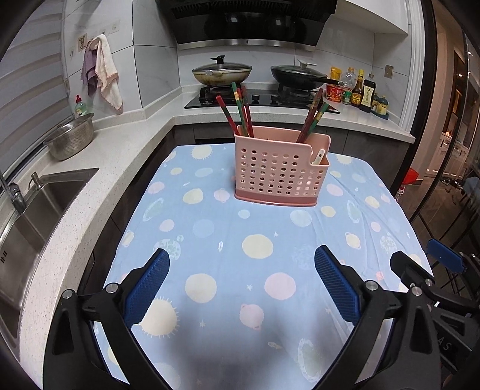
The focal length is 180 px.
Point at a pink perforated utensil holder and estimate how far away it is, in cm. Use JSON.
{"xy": [275, 171], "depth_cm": 33.5}
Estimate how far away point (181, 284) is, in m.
0.253
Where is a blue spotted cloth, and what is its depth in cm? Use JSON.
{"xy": [242, 312], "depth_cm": 22.5}
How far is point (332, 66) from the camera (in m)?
0.958
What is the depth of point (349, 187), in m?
0.434
